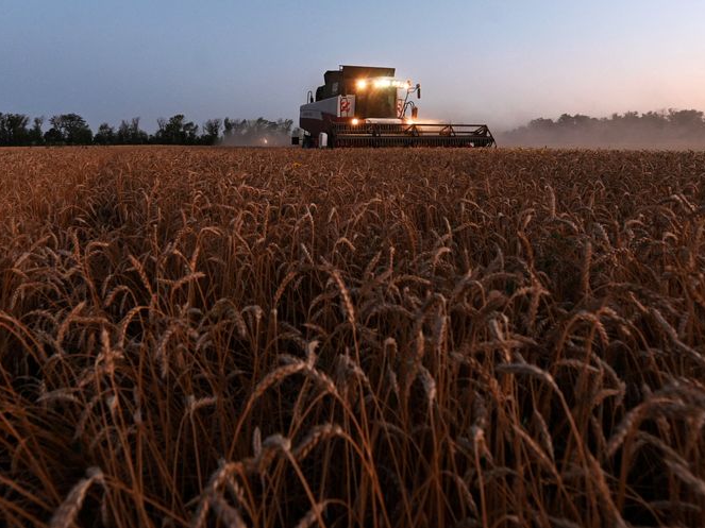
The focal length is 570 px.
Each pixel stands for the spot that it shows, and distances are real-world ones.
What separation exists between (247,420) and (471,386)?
27.7 inches

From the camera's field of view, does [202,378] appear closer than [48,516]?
No

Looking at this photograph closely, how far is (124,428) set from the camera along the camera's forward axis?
5.20 feet

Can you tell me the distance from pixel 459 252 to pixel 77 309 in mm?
2233

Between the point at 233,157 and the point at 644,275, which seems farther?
the point at 233,157

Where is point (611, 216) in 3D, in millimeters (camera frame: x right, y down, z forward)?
(1791, -331, 3880)

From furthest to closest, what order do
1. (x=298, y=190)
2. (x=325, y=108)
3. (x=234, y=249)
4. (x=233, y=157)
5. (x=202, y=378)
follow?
(x=325, y=108)
(x=233, y=157)
(x=298, y=190)
(x=234, y=249)
(x=202, y=378)

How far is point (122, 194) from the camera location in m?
6.20

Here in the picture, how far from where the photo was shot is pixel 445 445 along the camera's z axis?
62.6 inches

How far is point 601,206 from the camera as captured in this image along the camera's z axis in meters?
3.99

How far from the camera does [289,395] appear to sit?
86.2 inches

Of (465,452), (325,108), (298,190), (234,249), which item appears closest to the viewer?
(465,452)

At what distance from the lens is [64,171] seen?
9.23m

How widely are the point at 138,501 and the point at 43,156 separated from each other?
51.4 ft

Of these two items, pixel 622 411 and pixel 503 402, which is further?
pixel 622 411

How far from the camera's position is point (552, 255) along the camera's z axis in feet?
10.2

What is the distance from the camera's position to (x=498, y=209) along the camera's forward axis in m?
4.61

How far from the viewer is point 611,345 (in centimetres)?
191

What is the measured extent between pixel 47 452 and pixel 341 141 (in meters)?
21.7

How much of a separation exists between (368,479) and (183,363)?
0.82 m

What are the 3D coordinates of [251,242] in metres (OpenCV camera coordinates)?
(-0.61, -0.13, 3.47)

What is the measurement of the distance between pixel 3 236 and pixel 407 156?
10.2m

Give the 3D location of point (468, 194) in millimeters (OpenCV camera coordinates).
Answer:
(1107, -660, 5406)
